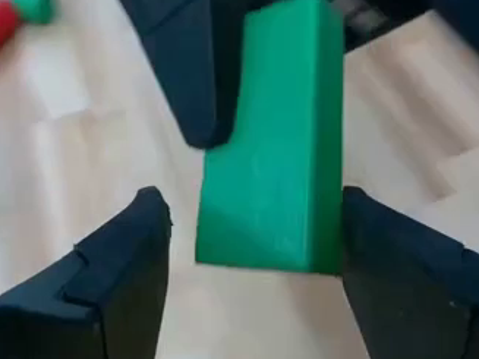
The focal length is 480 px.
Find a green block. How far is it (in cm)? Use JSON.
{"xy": [276, 134], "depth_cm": 10.2}
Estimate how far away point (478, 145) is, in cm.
34.7
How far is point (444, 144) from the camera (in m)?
0.349
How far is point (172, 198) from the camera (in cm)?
33.3
